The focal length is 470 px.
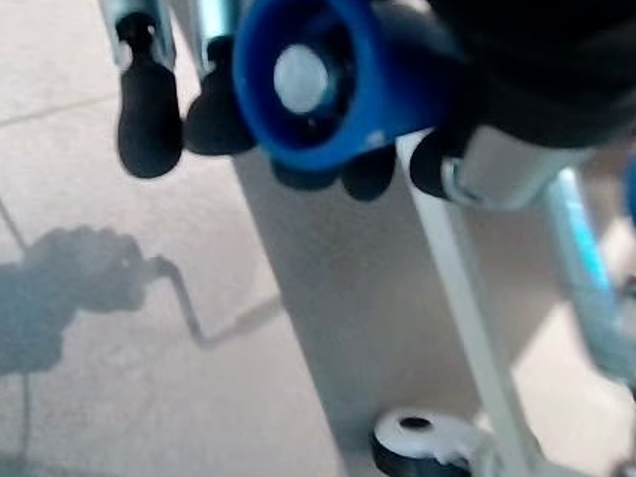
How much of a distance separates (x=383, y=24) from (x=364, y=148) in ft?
0.066

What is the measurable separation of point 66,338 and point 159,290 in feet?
0.320

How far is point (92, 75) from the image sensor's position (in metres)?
0.459

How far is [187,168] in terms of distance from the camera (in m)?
0.513

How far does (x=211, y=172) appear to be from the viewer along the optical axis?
52.9 cm

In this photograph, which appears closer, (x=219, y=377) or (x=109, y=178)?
(x=109, y=178)

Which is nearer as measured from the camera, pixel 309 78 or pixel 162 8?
pixel 309 78

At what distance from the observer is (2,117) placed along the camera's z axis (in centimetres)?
41.0

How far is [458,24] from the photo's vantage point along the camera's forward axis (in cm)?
6.9

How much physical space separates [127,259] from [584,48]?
1.541ft

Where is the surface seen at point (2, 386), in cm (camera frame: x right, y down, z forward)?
(-27.8, 13.0, 39.9)

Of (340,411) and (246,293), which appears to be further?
(340,411)

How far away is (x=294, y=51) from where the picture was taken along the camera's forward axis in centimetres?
8.1

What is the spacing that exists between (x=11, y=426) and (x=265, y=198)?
342 millimetres

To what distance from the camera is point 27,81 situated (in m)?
0.425

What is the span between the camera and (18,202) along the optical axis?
1.359 feet

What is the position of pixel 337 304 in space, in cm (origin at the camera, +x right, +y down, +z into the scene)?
(2.4, 8.6, 62.3)

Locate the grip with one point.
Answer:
(318,79)
